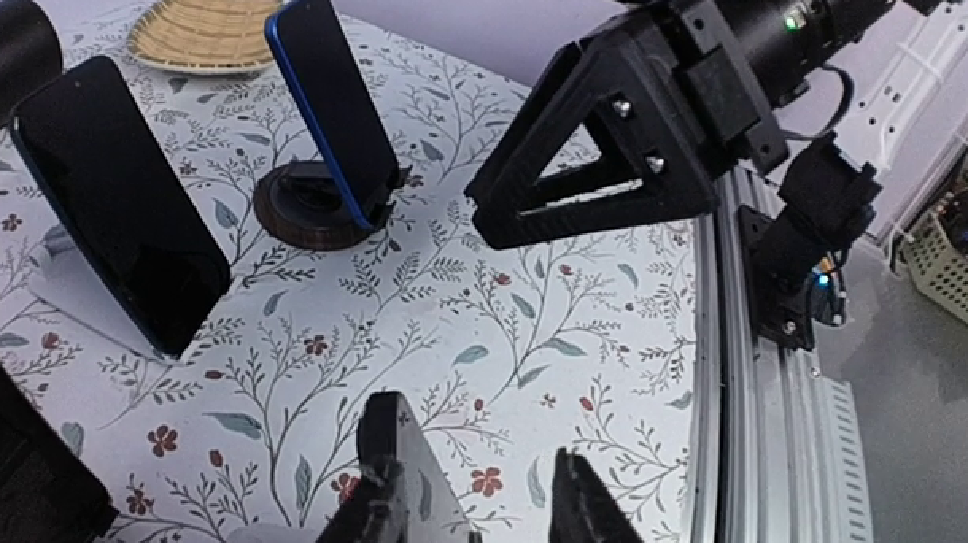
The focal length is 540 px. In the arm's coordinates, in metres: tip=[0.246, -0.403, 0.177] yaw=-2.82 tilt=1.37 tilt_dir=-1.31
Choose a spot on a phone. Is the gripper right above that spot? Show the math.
Phone: at (91, 153)
Spot straight below the gripper: (430, 537)
Gap right in the image ~ -0.169 m
Gap up in the image ~ 0.135 m
Image right, in the arm's axes = (cos(yaw), sin(yaw)) = (cos(-2.82), sin(-2.82)) = (-0.949, -0.316)
Image up, in the arm's axes = (-sin(yaw), cos(yaw)) = (0.316, -0.949)
Move = gap right * image right + gap up * image up = -0.169 * (-0.949, -0.316) + 0.135 * (0.316, -0.949) = (0.203, -0.075) m
New position = tip + move = (0.246, -0.403) + (0.203, -0.075) = (0.449, -0.478) m
Length of the move = sqrt(0.203**2 + (-0.075)**2) = 0.216 m
Lined up (within 0.02 m)? 0.216 >= 0.02, so no
